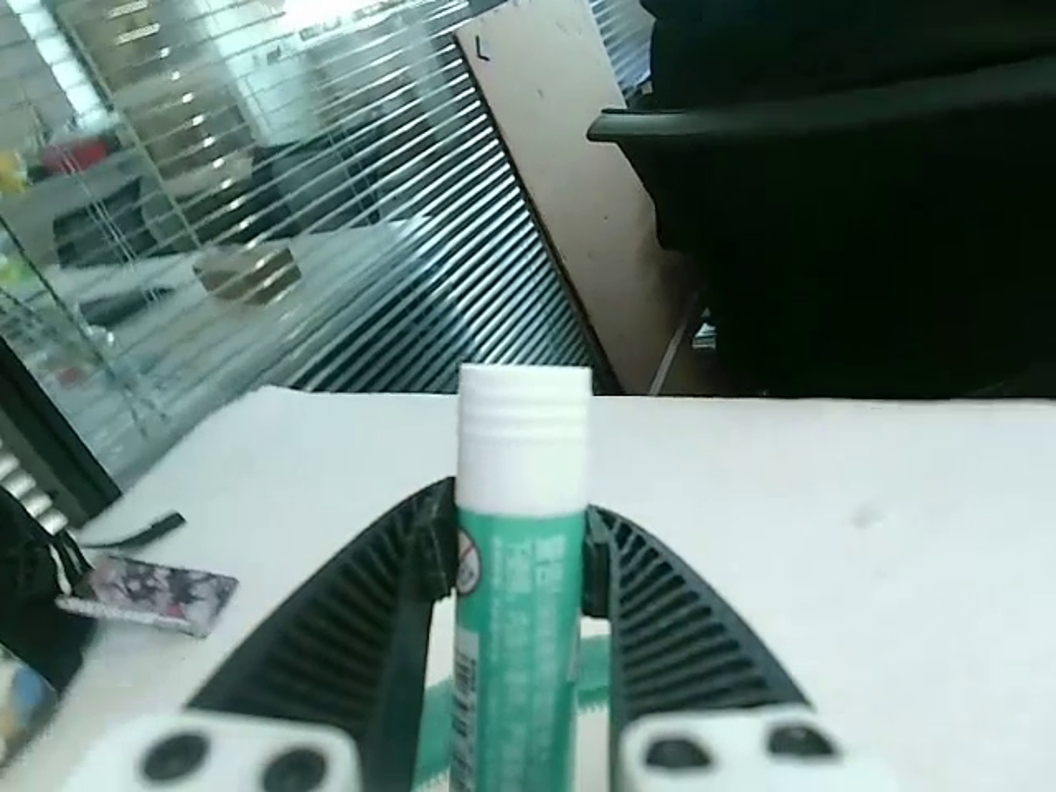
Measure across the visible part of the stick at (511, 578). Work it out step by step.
Actual span ~ 2.1 cm
Endpoints: (457, 577), (580, 580)
Span in pixels = sqrt((580 - 457)**2 + (580 - 577)**2) = 123 px
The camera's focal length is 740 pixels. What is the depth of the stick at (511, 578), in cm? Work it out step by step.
Distance = focal length * actual span / span in pixels = 740 * 2.1 / 123 = 12.6 cm
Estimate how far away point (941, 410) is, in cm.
39.1
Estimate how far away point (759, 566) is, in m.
0.349
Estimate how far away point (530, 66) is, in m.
1.083
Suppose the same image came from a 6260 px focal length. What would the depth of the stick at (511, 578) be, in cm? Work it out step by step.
Distance = focal length * actual span / span in pixels = 6260 * 2.1 / 123 = 106.9 cm
